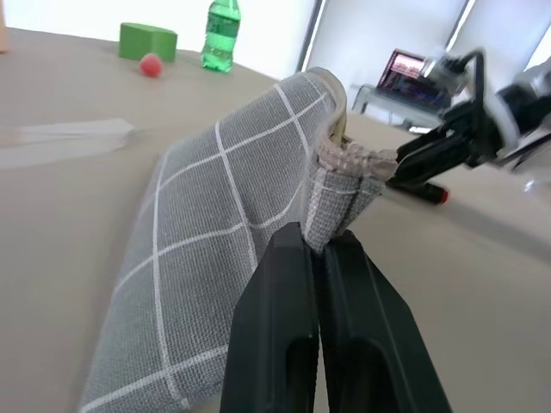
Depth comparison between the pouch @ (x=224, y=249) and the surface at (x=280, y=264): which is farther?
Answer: The pouch @ (x=224, y=249), I'd say.
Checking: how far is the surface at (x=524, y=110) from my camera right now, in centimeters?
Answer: The depth is 29.0 centimeters.
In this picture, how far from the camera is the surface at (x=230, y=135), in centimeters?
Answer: It's 17.4 centimeters away.
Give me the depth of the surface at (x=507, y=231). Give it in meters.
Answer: The depth is 0.327 meters.
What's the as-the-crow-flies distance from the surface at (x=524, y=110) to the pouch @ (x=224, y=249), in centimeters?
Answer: 30.4 centimeters
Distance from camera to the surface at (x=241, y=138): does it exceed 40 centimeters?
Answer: No
